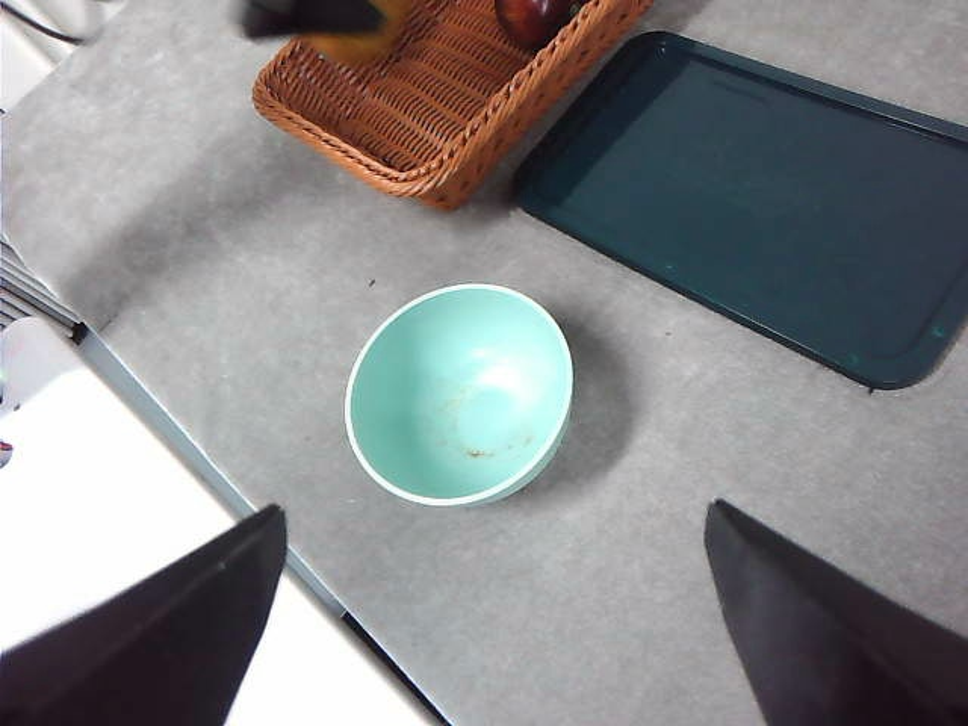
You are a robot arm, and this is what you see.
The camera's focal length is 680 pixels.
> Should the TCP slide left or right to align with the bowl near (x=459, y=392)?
left
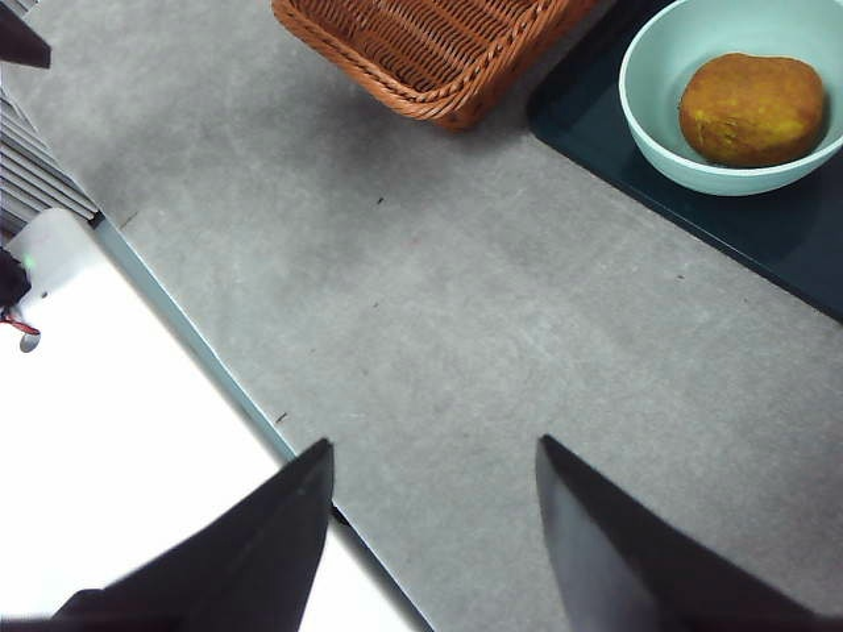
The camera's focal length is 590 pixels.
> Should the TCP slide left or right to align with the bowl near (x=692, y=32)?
right
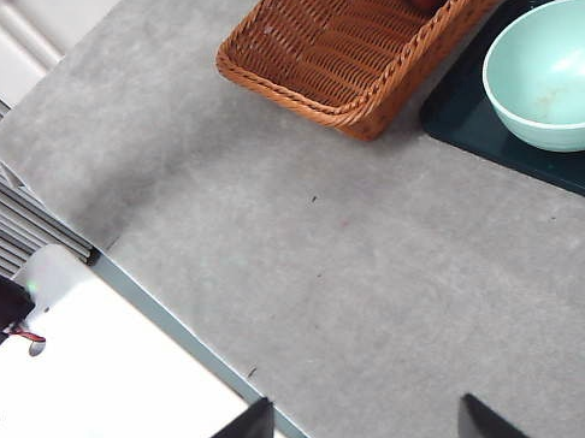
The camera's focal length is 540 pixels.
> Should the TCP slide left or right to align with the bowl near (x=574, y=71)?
right
